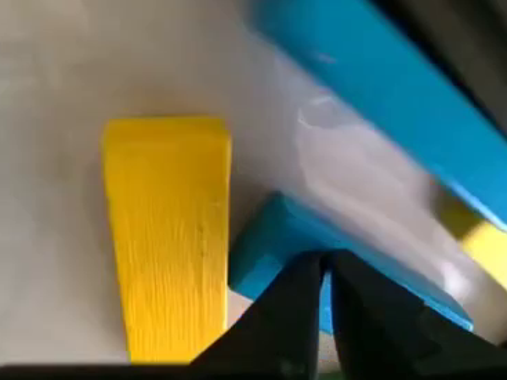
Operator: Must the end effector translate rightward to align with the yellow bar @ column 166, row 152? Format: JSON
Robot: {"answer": false}
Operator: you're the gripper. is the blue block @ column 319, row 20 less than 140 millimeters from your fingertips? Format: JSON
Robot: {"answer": true}
